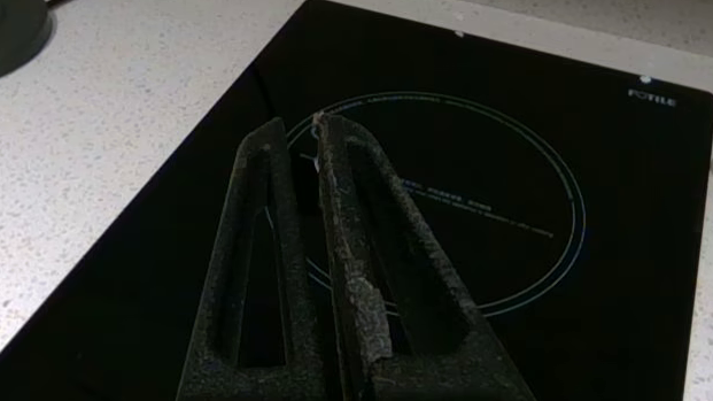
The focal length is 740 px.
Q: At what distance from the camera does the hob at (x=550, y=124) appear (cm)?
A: 50 cm
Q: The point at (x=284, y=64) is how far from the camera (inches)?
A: 21 in
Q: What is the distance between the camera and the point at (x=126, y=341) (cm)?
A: 37 cm
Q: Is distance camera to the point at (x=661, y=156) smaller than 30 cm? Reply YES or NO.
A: NO
